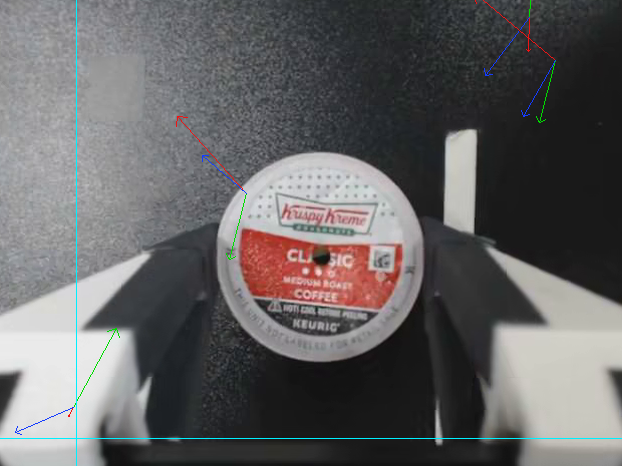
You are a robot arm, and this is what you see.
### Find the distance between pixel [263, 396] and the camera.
187 mm

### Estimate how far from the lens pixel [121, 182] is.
192 mm

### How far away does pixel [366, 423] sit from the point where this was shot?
186 mm

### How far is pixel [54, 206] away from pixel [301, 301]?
108 mm

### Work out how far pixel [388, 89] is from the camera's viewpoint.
191 mm

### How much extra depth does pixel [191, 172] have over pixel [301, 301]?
74 mm

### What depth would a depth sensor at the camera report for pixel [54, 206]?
192 mm

